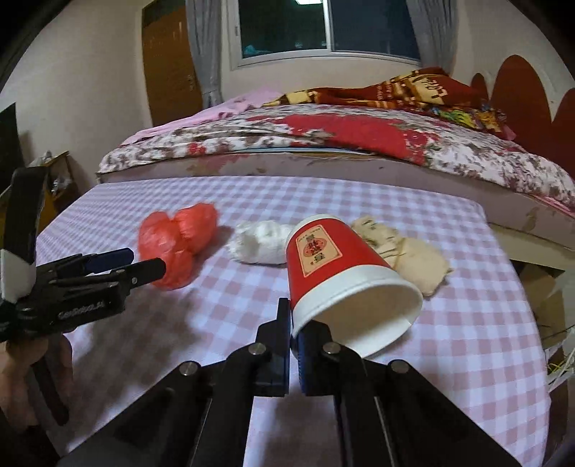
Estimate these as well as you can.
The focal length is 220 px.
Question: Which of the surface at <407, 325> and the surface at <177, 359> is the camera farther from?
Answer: surface at <177, 359>

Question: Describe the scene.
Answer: A black gripper reaches over a table covered with a pale checked cloth, where a red and white paper tub lies tipped among crumpled red, white and beige items. Behind it is a bed with a floral cover and a patterned blanket, below a window with grey curtains. Another black device is held by a hand on the left.

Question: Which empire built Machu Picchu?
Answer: The Inca Empire

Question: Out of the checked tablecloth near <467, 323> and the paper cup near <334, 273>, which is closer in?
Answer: paper cup

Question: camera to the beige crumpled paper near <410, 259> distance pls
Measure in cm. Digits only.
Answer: 16.5

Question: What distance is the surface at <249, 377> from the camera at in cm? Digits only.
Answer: 6.6

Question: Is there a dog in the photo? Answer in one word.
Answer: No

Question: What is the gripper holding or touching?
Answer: The black gripper appears to be touching a red and white paper cup or tub.

